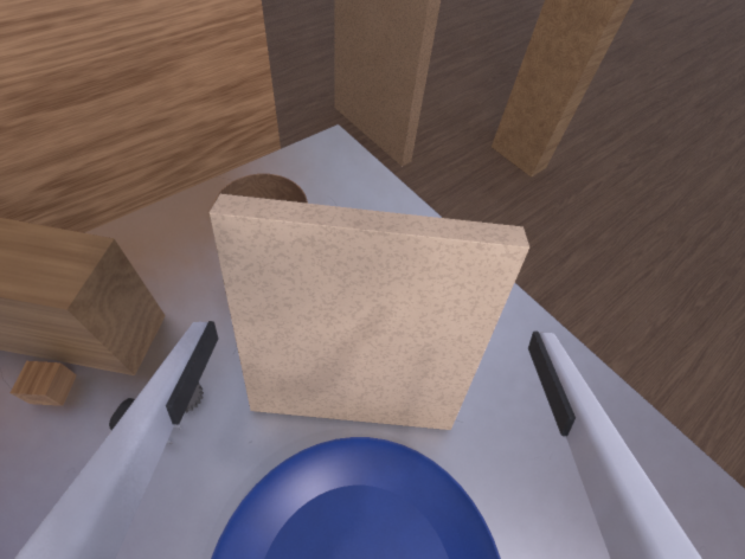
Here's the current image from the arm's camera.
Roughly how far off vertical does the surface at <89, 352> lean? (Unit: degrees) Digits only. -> 0
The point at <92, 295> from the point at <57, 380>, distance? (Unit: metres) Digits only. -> 0.105
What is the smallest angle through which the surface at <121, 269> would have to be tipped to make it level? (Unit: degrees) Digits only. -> 90
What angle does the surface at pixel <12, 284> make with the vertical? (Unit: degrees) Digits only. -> 90
